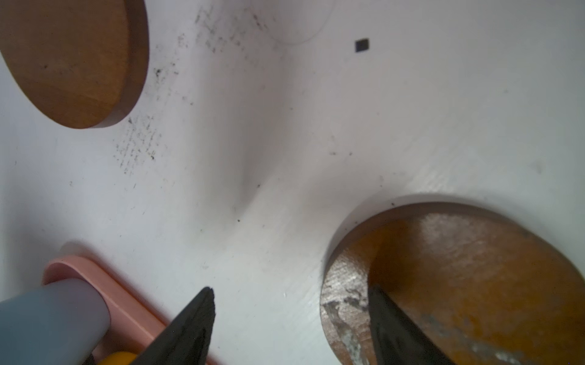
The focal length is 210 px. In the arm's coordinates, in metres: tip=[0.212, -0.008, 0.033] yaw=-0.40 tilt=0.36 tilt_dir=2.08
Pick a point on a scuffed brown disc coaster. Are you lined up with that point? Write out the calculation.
Scuffed brown disc coaster: at (488, 289)
Going straight down, the gripper lands at: (304, 262)
Error right in the picture ≈ 0.082 m
Error up in the picture ≈ 0.010 m, after correcting for the viewing angle (in raw pixels, the point is below the landing spot)
Picture right, in the arm's axes = (cos(yaw), sin(yaw)) = (cos(-0.40), sin(-0.40)) = (0.921, -0.389)
Picture up, in the arm's axes = (-sin(yaw), cos(yaw)) = (0.389, 0.921)
Move = error right × picture right + error up × picture up = 0.082 × (0.921, -0.389) + 0.010 × (0.389, 0.921) = (0.079, -0.023) m
New position = tip + move = (0.212, -0.008) + (0.079, -0.023) = (0.291, -0.031) m
Length of the move = √(0.079² + (-0.023)²) = 0.082 m
Lined up (within 0.02 m)? 0.082 ≥ 0.02, so no
